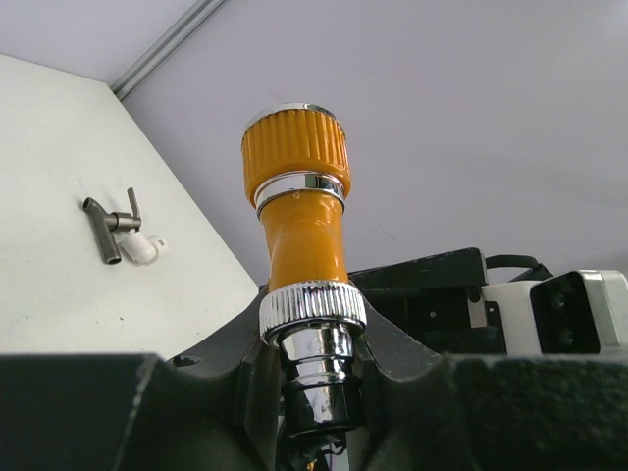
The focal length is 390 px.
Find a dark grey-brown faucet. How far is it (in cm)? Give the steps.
Location: (108, 223)
Edge pixels: (95, 232), (140, 221)
Size in the image = sqrt((140 - 95)^2 + (232 - 221)^2) = 46 px
Actual size ≈ 6.7 cm
Distance from the camera = focal length * actual size / size in the image = 390 * 6.7 / 46 = 56.8 cm
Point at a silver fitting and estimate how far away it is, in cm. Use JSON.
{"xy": [288, 182], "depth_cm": 12.1}
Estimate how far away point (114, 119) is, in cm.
76.4
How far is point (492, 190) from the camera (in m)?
0.792
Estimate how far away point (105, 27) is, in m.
0.687
